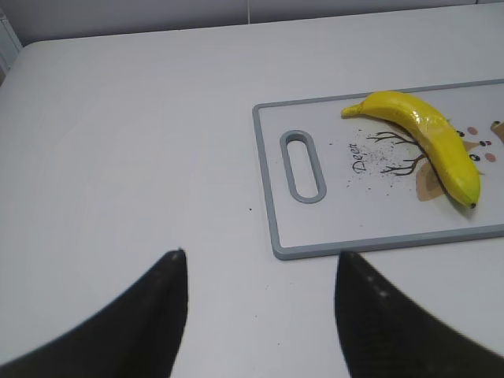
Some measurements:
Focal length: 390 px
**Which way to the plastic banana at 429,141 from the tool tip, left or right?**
right

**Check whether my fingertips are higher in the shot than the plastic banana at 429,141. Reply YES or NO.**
NO

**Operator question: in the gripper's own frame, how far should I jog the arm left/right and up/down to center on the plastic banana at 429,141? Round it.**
right by 0.19 m, down by 0.04 m

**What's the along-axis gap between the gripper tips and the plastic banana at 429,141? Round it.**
0.32 m

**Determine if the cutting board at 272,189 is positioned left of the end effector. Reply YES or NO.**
NO

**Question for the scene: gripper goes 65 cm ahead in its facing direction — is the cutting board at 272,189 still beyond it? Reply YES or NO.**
NO

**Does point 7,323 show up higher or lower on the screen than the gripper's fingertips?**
lower

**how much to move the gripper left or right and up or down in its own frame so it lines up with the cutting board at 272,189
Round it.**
right by 0.02 m, down by 0.09 m

